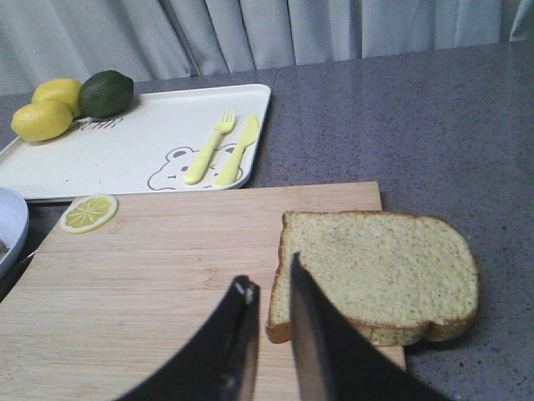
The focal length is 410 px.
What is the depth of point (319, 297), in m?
0.096
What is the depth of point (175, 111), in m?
0.633
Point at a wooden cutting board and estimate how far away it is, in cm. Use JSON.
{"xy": [108, 300], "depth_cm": 34.1}
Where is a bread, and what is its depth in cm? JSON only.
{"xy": [397, 271], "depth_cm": 29.7}
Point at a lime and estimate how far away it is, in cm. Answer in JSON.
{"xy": [106, 93], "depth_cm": 61.5}
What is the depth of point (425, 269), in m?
0.296
